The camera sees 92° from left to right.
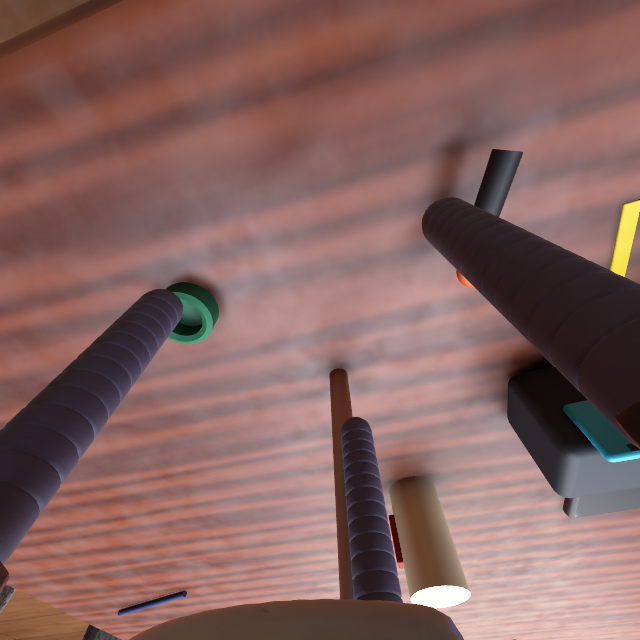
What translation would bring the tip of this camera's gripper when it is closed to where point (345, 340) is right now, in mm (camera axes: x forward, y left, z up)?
(137, -23, -15)

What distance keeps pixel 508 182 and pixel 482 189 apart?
0.52 inches

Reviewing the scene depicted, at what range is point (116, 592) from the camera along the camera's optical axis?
1.897 feet

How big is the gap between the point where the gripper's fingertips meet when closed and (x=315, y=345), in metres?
0.142

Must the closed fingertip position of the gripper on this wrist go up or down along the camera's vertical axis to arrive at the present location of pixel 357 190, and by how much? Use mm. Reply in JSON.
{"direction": "up", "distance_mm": 93}

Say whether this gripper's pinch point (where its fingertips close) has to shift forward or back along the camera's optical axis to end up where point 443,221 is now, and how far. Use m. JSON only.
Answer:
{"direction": "back", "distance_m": 0.048}

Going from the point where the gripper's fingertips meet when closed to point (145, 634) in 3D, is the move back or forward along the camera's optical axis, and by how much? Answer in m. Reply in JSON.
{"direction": "back", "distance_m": 0.104}

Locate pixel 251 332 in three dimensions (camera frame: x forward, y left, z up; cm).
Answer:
(27.3, 6.1, -1.1)

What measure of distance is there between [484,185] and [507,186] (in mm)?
12

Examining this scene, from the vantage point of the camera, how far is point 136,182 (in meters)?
0.209

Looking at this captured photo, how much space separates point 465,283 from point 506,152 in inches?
2.91

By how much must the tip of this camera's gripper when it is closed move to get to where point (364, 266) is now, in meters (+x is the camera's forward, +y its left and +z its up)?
(0.100, -0.035, 0.045)

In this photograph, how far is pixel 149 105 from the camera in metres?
0.186

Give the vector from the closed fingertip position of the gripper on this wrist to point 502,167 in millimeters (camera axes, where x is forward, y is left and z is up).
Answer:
(29, -101, 88)

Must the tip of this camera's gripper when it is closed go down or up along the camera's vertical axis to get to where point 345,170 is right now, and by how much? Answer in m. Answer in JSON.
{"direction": "up", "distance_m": 0.103}

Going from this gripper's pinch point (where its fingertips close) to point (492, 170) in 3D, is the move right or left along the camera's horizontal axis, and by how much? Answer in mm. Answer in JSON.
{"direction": "right", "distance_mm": 98}

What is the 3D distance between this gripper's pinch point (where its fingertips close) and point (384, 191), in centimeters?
12.5

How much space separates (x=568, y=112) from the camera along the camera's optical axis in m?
0.189

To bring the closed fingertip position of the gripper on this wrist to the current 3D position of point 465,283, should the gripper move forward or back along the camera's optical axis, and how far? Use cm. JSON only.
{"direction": "forward", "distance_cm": 5.4}

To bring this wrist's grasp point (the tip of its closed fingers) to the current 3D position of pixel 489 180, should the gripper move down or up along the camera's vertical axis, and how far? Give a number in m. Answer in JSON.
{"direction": "up", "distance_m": 0.083}
